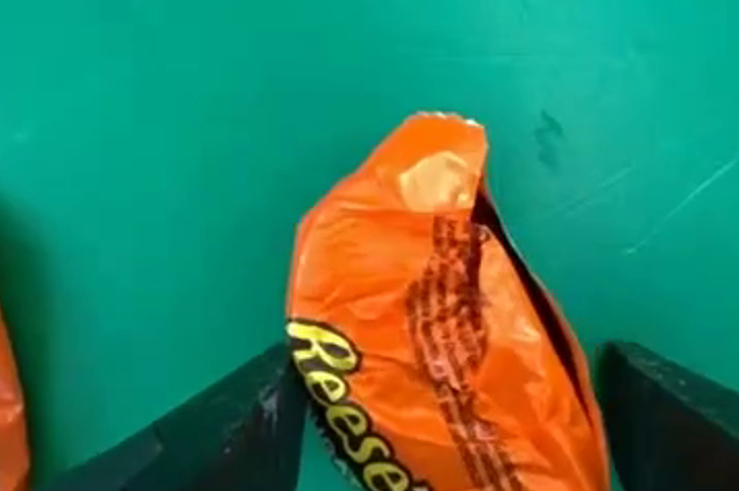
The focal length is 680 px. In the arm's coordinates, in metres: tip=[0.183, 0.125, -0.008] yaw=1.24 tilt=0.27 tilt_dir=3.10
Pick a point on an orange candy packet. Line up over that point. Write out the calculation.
Orange candy packet: pixel (434, 347)
Where the gripper would land: (460, 376)
Offset right in the image ≈ -0.004 m
Offset up in the image ≈ 0.010 m
Image right, in the arm's axes = (cos(yaw), sin(yaw)) = (cos(1.24), sin(1.24)) = (0.325, 0.946)
Image up, in the arm's axes = (-sin(yaw), cos(yaw)) = (-0.946, 0.325)
Move = offset right · image right + offset up · image up = -0.004 · (0.325, 0.946) + 0.010 · (-0.946, 0.325) = (-0.011, -0.001) m
Target = tip + move = (0.183, 0.125) + (-0.011, -0.001) = (0.172, 0.124) m
Length of the move = √((-0.011)² + (-0.001)²) = 0.011 m
Lined up already (within 0.02 m)? 0.011 < 0.02, so yes
